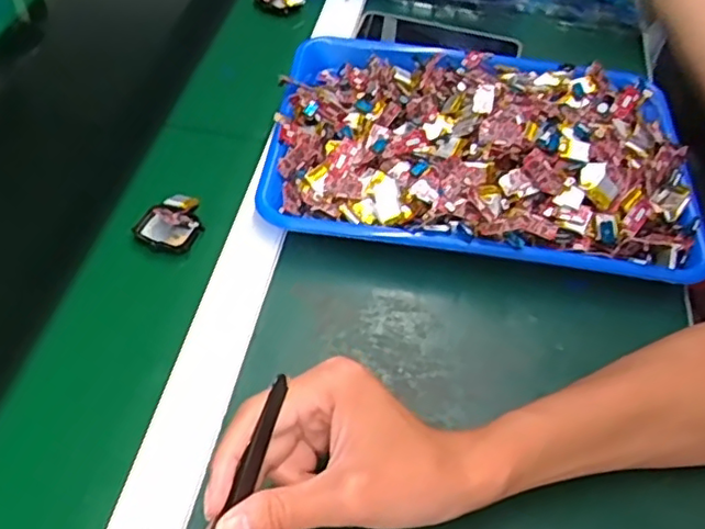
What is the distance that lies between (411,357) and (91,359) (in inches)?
8.44

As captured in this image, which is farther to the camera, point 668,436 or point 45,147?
point 45,147

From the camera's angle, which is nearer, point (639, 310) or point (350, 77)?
point (639, 310)

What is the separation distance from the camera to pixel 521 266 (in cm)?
48.4

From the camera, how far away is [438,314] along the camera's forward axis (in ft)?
1.564

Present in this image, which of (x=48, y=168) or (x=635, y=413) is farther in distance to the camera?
(x=48, y=168)

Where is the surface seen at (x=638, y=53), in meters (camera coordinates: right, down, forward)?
(0.299, -0.222, 0.727)

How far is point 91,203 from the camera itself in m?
2.377

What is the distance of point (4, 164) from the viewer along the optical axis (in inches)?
86.15

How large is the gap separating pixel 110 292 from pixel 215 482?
8.38 inches

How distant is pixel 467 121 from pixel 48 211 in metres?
2.067

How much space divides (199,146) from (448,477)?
0.356 meters

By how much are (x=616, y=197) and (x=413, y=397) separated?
0.206 m

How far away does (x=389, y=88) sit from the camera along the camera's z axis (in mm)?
572

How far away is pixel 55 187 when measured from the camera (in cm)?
230.7

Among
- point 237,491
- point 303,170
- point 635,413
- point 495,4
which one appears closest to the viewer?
point 237,491

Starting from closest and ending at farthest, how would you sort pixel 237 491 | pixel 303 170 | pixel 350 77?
pixel 237 491 < pixel 303 170 < pixel 350 77

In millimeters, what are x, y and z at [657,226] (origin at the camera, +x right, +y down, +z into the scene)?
(217, -27, 493)

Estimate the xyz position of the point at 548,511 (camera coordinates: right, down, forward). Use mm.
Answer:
(112, 142, 390)

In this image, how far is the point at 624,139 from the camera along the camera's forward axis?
1.752ft

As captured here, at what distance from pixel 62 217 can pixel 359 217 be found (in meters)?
2.079

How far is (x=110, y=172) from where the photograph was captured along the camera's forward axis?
235.5 centimetres

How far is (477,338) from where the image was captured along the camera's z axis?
46.8cm
